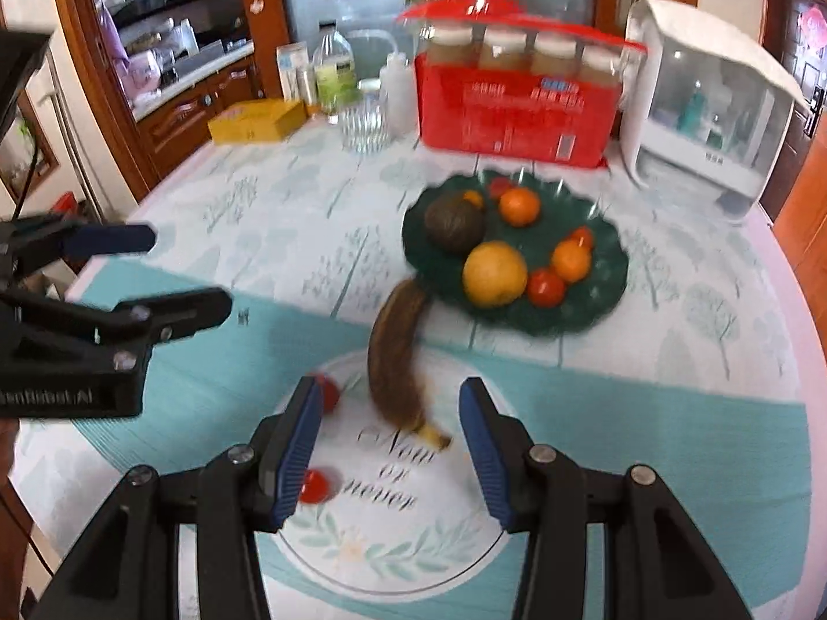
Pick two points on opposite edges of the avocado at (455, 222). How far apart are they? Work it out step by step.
Physical span: about 5.2 cm
Edge pixels: (437, 246), (471, 203)
Span in the image = sqrt((471 - 437)^2 + (246 - 203)^2) = 55 px
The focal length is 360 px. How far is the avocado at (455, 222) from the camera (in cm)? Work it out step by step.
Depth = focal length * physical span / span in the image = 360 * 5.2 / 55 = 34.0 cm
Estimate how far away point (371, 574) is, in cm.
18.4
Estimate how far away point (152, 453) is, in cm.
24.1
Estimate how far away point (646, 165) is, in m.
0.404
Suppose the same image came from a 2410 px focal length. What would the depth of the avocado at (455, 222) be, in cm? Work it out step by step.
Depth = focal length * physical span / span in the image = 2410 * 5.2 / 55 = 227.9 cm
